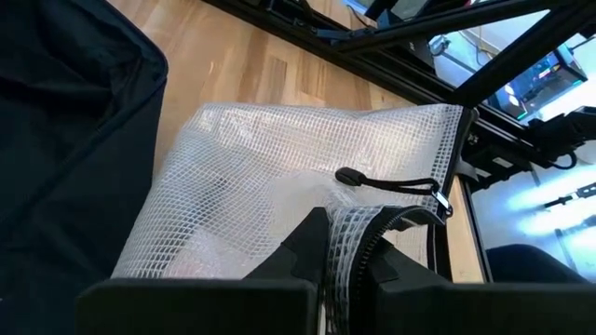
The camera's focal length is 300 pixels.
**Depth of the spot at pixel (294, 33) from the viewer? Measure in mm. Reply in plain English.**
It's about 429mm away.

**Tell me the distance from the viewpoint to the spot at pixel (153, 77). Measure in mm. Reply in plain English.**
The spot at pixel (153, 77) sits about 229mm away.

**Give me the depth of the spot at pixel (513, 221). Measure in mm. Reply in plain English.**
2244mm.

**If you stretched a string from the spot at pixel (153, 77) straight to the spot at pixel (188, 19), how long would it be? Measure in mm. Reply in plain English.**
It's about 183mm.

